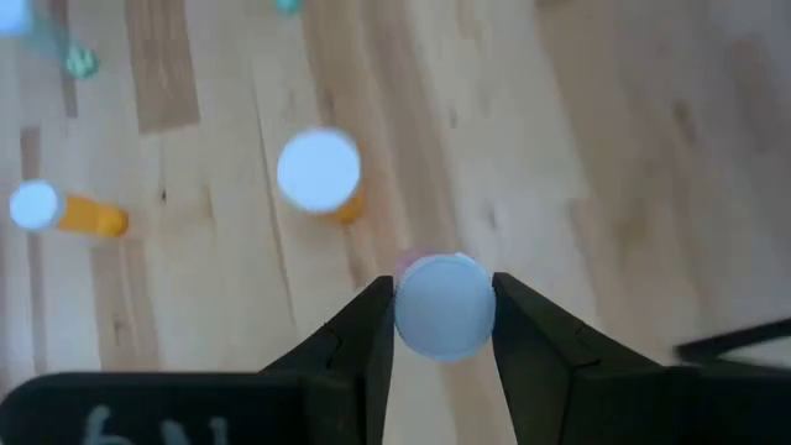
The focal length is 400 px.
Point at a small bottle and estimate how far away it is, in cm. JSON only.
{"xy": [45, 209], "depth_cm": 22.0}
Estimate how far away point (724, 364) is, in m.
0.26
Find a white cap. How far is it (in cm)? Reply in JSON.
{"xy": [319, 156], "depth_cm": 21.6}
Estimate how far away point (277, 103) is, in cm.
29.4
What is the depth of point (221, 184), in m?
0.28
